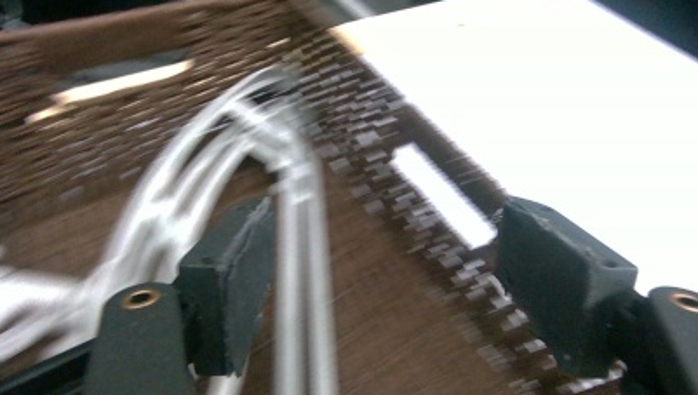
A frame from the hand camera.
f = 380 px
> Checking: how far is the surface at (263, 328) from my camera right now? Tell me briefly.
Seen from the camera, the surface at (263, 328) lies at a depth of 24.3 cm.
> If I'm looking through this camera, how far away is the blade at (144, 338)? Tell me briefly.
I'd need a view that shows the blade, and this one doesn't.
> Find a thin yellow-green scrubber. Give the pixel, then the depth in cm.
I can't answer that: there isn't a thin yellow-green scrubber in the photo.
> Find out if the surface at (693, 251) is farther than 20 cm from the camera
yes
